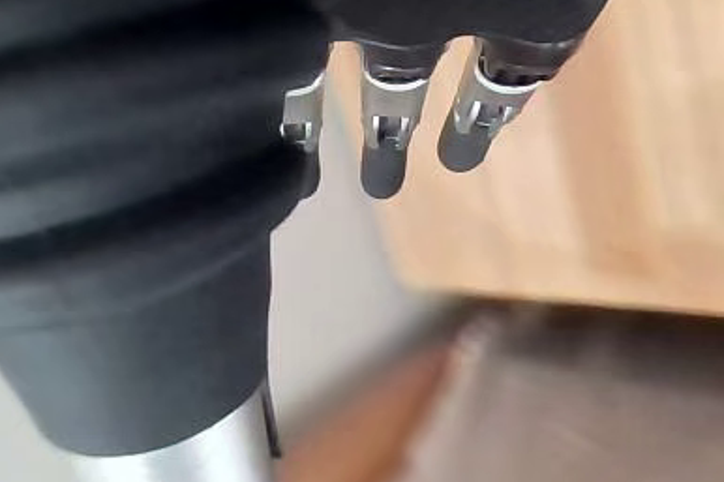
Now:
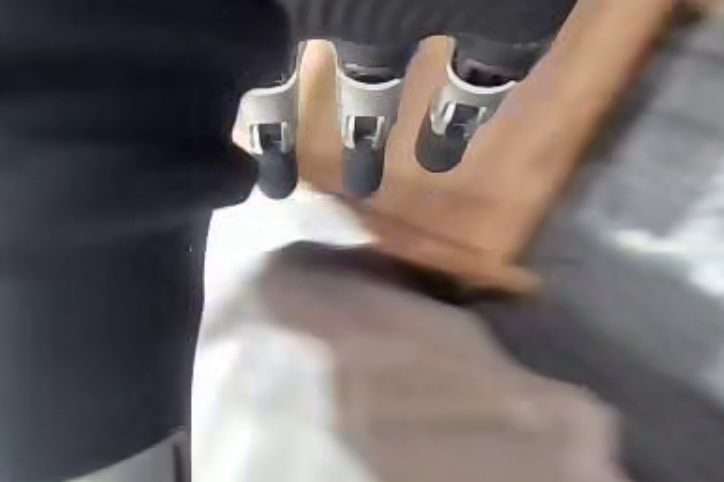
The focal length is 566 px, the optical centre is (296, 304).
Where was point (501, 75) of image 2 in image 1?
on the gripper
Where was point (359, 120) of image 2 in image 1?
moved
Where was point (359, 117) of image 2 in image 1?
moved
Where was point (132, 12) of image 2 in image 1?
on the gripper
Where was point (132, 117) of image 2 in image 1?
on the gripper
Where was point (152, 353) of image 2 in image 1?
on the gripper
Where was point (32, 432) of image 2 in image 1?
on the gripper
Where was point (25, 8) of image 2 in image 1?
on the gripper
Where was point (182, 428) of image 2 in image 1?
on the gripper
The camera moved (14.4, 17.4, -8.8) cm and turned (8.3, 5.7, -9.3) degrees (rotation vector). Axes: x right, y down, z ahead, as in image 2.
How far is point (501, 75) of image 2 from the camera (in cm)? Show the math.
In image 1: it moves with the camera, so can't triangulate
Depth ≈ 13.9 cm
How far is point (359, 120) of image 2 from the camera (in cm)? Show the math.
In image 1: it moved, so can't triangulate
Depth ≈ 17.6 cm
